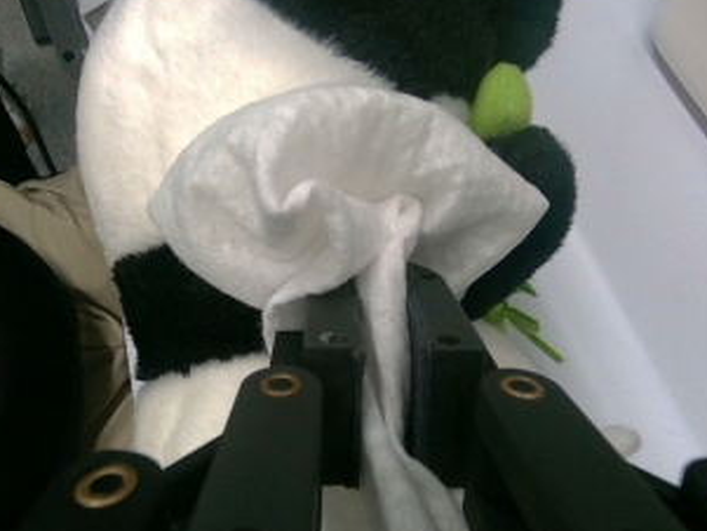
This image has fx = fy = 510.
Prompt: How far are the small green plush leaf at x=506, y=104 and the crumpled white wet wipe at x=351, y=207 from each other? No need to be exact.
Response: Roughly 4 cm

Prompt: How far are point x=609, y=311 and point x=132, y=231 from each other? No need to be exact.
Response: Roughly 21 cm

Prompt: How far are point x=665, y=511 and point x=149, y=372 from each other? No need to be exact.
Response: Roughly 10 cm

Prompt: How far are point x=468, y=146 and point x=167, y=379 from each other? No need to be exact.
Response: Roughly 8 cm

